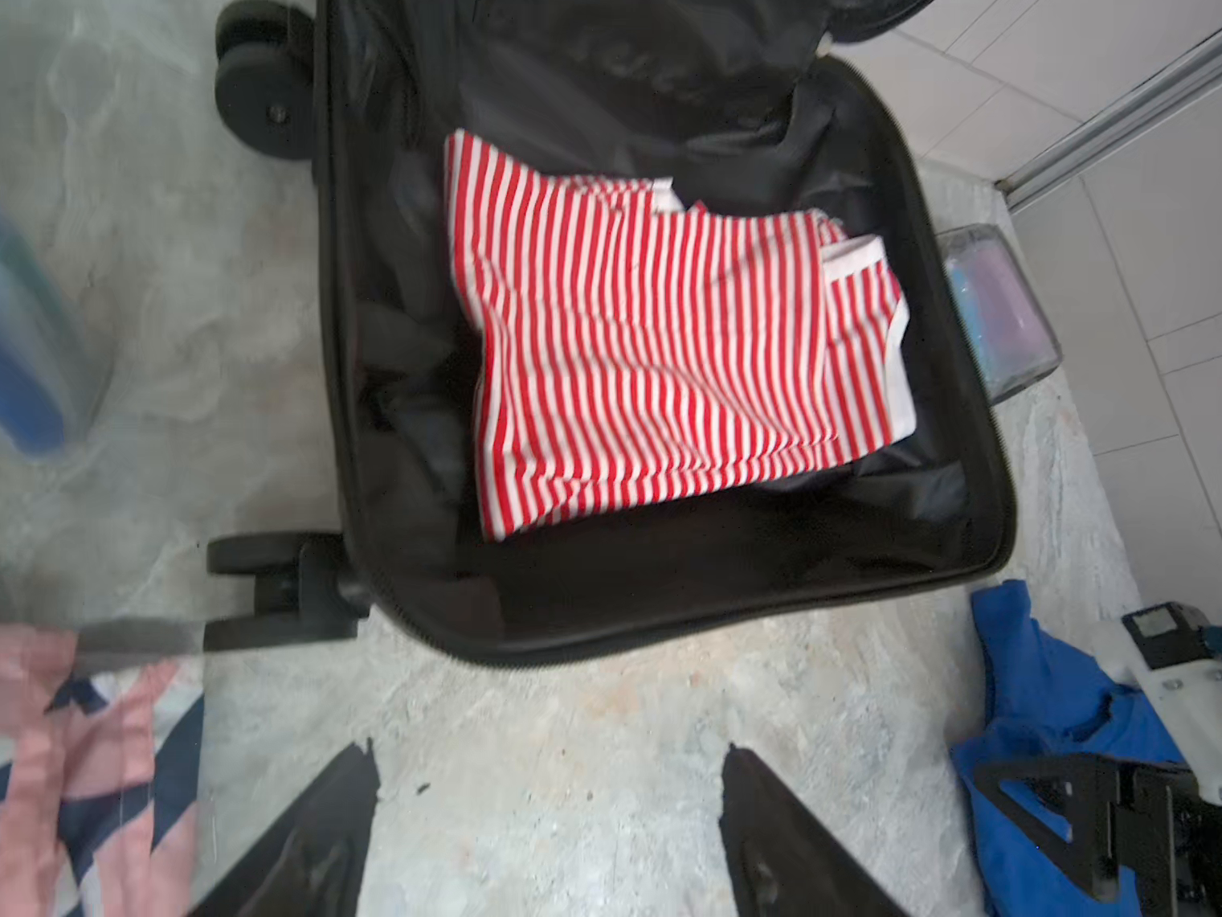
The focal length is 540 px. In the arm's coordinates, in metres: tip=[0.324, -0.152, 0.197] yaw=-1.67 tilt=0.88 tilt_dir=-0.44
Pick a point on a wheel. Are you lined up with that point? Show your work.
Wheel: pixel (261, 75)
Going straight down, the gripper lands at: (399, 713)
Error right in the image ≈ -0.097 m
Error up in the image ≈ 0.274 m
Image right, in the arm's axes = (cos(yaw), sin(yaw)) = (cos(-1.67), sin(-1.67)) = (-0.099, -0.995)
Image up, in the arm's axes = (-sin(yaw), cos(yaw)) = (0.995, -0.099)
Move = error right × image right + error up × image up = -0.097 × (-0.099, -0.995) + 0.274 × (0.995, -0.099) = (0.282, 0.069) m
Goal = tip + move = (0.324, -0.152) + (0.282, 0.069) = (0.606, -0.083) m
Length of the move = √(0.282² + 0.069²) = 0.290 m
Lined up (within 0.02 m)? 0.290 ≥ 0.02, so no
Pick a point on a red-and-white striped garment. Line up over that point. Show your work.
Red-and-white striped garment: pixel (695, 339)
Going straight down, the gripper lands at: (399, 713)
Error right in the image ≈ 0.153 m
Error up in the image ≈ 0.193 m
Image right, in the arm's axes = (cos(yaw), sin(yaw)) = (cos(-1.67), sin(-1.67)) = (-0.099, -0.995)
Image up, in the arm's axes = (-sin(yaw), cos(yaw)) = (0.995, -0.099)
Move = error right × image right + error up × image up = 0.153 × (-0.099, -0.995) + 0.193 × (0.995, -0.099) = (0.177, -0.171) m
Goal = tip + move = (0.324, -0.152) + (0.177, -0.171) = (0.501, -0.323) m
Length of the move = √(0.177² + (-0.171)²) = 0.246 m
Lined up before moving (within 0.02 m)? 0.246 ≥ 0.02, so no
